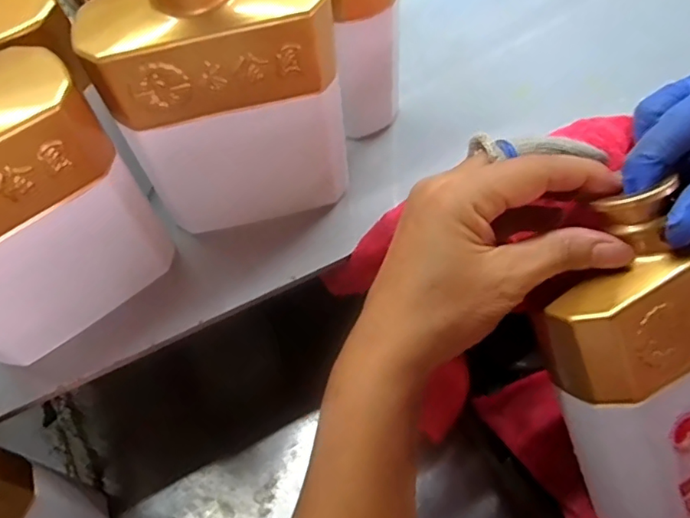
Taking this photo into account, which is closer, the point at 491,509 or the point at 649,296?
the point at 649,296

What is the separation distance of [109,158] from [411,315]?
153 millimetres

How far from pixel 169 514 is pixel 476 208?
29.0 centimetres

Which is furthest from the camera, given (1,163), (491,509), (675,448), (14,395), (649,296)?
(491,509)

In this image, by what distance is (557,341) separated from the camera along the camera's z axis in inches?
9.51

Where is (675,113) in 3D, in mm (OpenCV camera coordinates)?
(134, -60, 223)

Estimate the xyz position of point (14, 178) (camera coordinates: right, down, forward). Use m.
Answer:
(-0.132, -0.032, 0.207)

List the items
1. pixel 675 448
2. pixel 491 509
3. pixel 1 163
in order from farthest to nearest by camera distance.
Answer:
pixel 491 509 > pixel 675 448 > pixel 1 163

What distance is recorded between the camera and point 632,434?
23.9 centimetres

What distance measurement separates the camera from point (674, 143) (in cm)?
21.9

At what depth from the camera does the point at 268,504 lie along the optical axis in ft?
1.157

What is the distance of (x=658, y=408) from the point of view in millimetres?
235

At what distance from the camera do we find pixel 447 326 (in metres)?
0.218

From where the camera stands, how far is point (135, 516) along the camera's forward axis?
0.362m

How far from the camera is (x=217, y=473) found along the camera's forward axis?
36.9 centimetres

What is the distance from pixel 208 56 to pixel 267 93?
0.110 ft

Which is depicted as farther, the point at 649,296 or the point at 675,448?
the point at 675,448

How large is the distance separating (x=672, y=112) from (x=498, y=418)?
19.6cm

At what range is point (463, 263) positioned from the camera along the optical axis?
0.218 meters

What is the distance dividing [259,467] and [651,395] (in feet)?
0.800

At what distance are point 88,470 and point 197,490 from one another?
0.082 m

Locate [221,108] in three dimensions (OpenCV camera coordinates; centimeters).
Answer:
(-5.8, -7.1, 24.7)

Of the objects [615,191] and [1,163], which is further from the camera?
[615,191]
